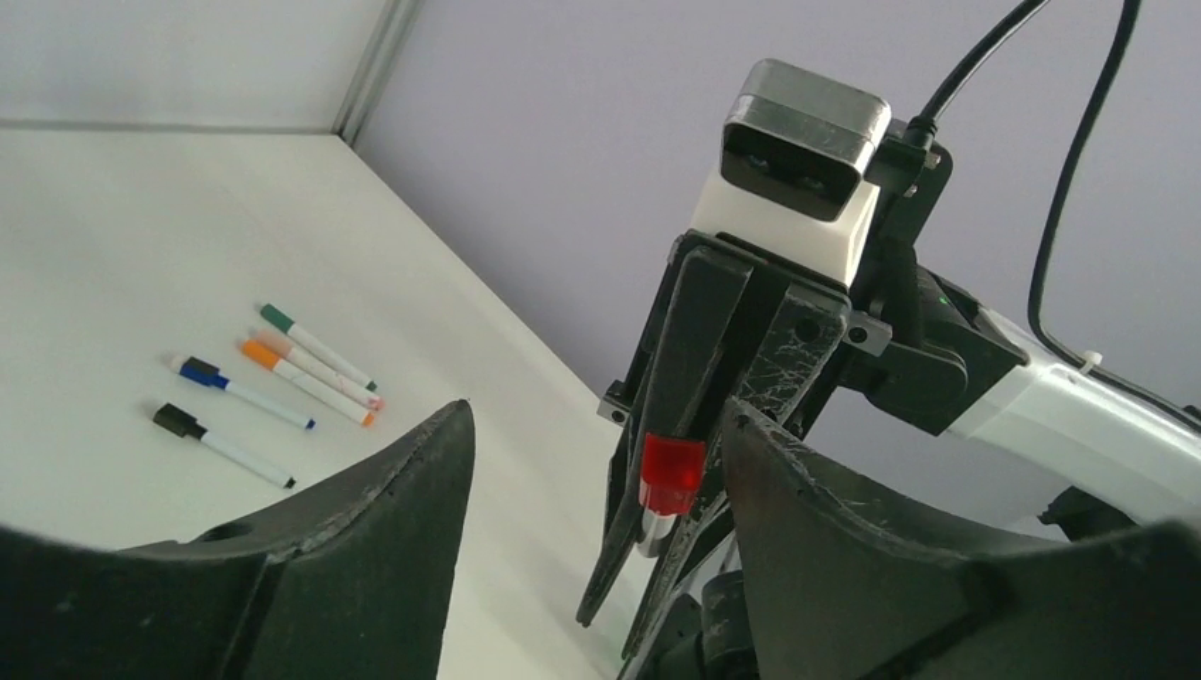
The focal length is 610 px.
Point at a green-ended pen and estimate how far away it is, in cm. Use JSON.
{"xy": [272, 315], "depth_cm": 54.3}
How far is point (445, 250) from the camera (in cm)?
79.5
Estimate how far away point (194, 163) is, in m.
0.63
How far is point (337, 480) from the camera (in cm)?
9.5
